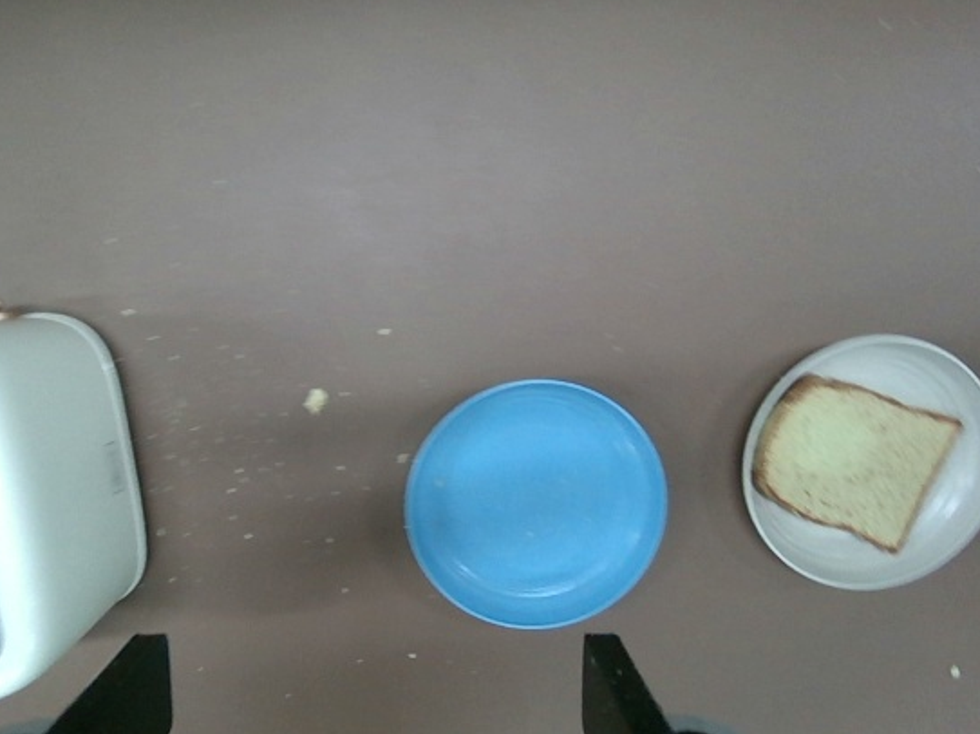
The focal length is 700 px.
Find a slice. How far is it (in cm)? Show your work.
Location: (850, 460)
Opposite edges: (823, 523), (877, 392)
Apparent span = sqrt((877 - 823)^2 + (523 - 392)^2) = 142 px
Physical span ≈ 10.7 cm
Depth = focal length * physical span / apparent span = 700 * 10.7 / 142 = 52.7 cm
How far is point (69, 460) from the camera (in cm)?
44.6
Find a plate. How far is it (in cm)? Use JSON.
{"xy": [928, 548], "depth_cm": 54.6}
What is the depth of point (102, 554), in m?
0.478
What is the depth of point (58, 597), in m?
0.423
